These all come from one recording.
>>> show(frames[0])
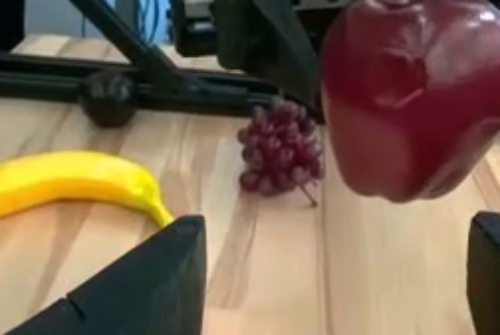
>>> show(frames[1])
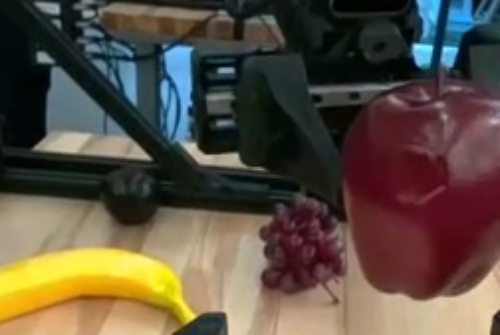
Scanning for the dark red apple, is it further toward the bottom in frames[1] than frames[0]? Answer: yes
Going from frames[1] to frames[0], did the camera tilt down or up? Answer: down
